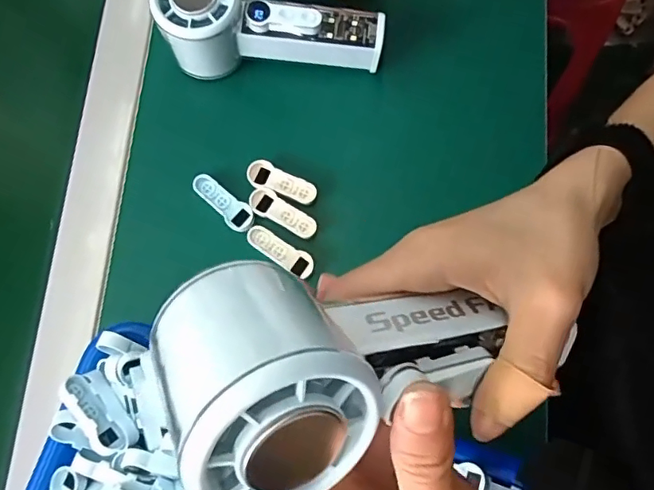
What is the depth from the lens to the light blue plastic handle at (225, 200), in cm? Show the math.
Edge pixels: (197, 175), (249, 228)
Physical span parallel to the image plane: about 5.2 cm
Apparent span = sqrt((249 - 197)^2 + (228 - 175)^2) = 74 px
Focal length: about 510 px
Distance = focal length * physical span / apparent span = 510 * 5.2 / 74 = 35.8 cm
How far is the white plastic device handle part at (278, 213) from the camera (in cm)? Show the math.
Edge pixels: (250, 195), (316, 230)
Physical span parallel to the image plane: about 5.2 cm
Apparent span = sqrt((316 - 250)^2 + (230 - 195)^2) = 75 px
Distance = focal length * physical span / apparent span = 510 * 5.2 / 75 = 35.4 cm
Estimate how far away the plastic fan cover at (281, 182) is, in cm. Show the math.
Edge pixels: (247, 169), (317, 194)
Physical span parallel to the image plane: about 5.2 cm
Apparent span = sqrt((317 - 247)^2 + (194 - 169)^2) = 74 px
Distance = focal length * physical span / apparent span = 510 * 5.2 / 74 = 35.8 cm
